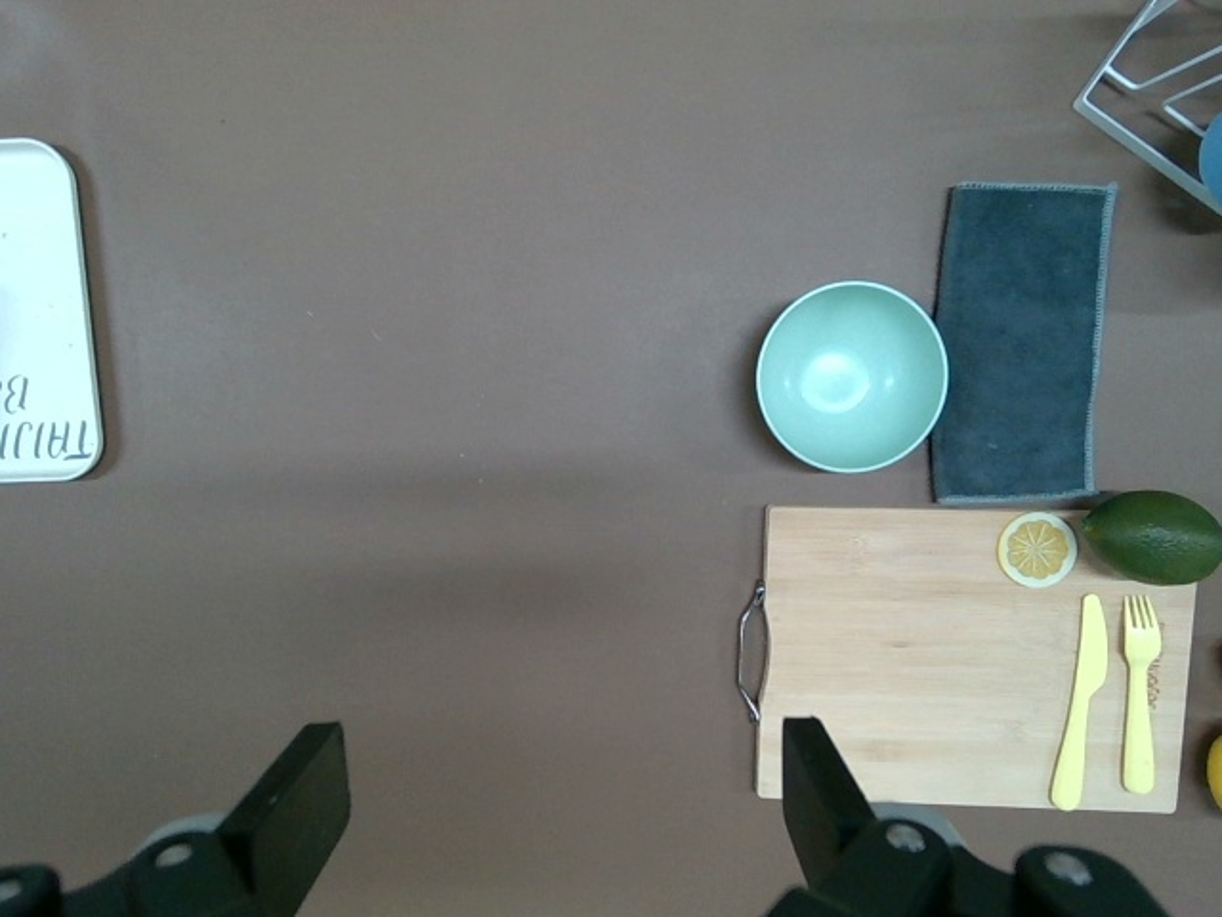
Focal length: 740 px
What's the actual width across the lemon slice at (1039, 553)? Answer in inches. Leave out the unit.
2.3
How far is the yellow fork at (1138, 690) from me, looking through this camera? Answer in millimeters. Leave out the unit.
569
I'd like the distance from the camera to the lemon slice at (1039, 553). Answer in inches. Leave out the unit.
22.1
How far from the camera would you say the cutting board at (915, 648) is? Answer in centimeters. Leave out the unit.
57.4
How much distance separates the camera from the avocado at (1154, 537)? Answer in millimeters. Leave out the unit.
501
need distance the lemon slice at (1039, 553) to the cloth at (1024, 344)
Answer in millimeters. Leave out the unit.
159
